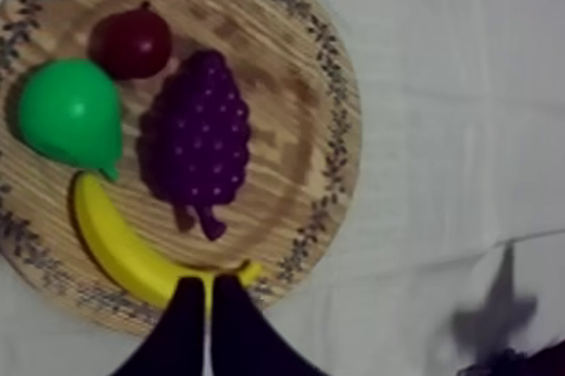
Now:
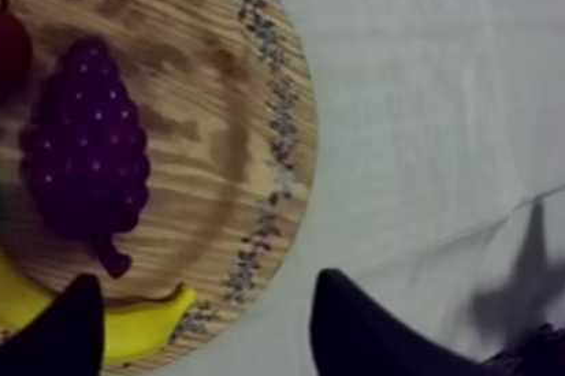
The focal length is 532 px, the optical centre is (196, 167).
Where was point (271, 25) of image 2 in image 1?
[338, 68]
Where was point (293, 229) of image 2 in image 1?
[335, 228]
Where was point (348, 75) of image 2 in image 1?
[384, 118]
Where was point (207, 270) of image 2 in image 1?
[267, 251]
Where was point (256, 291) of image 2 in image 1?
[301, 275]
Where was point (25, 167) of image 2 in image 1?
[141, 144]
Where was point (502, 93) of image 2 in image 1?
[492, 151]
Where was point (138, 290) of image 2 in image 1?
[213, 260]
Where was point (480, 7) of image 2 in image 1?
[483, 81]
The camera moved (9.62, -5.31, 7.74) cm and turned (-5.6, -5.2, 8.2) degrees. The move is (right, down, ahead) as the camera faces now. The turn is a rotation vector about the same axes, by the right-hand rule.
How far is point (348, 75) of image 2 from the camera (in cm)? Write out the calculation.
Match in image 1: (384, 118)
Lens distortion: too large to triangulate
Depth ≈ 37.7 cm
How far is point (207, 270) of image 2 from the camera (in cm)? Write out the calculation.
Match in image 1: (267, 251)
Lens distortion: small
Without the rotation = (267, 251) rotated by (5.6, 5.2, -8.2) degrees = (324, 185)
Disparity in x = 324 − 207 = 117 px
Pixels from centre = 324 − 196 = 128 px
Depth = (focal length × move right − pixels from centre × move ahead) / disparity = (532 × 9.62 − 128 × 7.74) / 117 = (5117.84 − 990.72) / 117 = 4127.12 / 117 = 35.3 cm
